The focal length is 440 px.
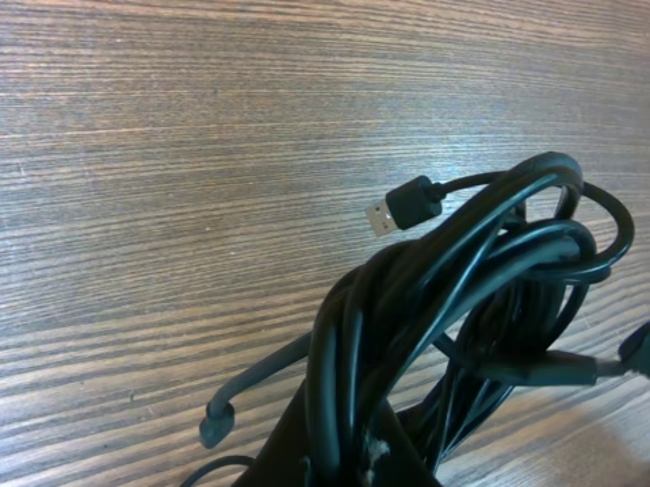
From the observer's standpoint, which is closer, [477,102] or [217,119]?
[217,119]

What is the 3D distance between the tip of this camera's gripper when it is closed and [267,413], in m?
0.127

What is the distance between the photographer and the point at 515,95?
26.2cm

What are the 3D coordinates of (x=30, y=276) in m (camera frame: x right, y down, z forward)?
(-0.111, 0.013, 0.169)

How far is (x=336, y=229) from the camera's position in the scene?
8.61 inches

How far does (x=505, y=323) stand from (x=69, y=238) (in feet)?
0.527

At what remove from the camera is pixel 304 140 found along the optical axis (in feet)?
0.686

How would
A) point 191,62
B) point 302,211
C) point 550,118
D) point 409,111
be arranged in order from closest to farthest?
point 191,62, point 302,211, point 409,111, point 550,118

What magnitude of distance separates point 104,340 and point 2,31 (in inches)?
4.72

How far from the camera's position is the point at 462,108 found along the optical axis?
9.67 inches

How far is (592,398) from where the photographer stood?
0.308m

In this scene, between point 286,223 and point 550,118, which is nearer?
point 286,223

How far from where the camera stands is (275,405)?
0.211m

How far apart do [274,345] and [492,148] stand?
6.63 inches

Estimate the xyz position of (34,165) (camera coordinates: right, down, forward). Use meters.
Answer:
(-0.108, -0.029, 0.168)

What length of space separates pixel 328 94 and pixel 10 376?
0.177 metres

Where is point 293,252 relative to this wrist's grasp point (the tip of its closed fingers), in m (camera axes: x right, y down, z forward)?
(-0.018, -0.030, 0.115)

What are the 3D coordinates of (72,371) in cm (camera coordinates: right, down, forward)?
(-10.0, 5.1, 17.6)

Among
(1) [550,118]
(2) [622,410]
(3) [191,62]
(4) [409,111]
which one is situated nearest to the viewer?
(3) [191,62]

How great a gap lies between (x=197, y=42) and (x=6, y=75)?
7.1 cm

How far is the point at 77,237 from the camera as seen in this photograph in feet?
0.573

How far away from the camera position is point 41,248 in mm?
170

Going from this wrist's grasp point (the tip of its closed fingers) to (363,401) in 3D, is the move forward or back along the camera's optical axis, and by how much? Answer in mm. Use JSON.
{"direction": "back", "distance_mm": 19}

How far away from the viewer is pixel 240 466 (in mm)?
205

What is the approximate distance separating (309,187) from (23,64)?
0.120 metres

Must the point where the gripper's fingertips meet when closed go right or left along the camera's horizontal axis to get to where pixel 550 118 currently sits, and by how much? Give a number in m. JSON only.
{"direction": "right", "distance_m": 0.141}
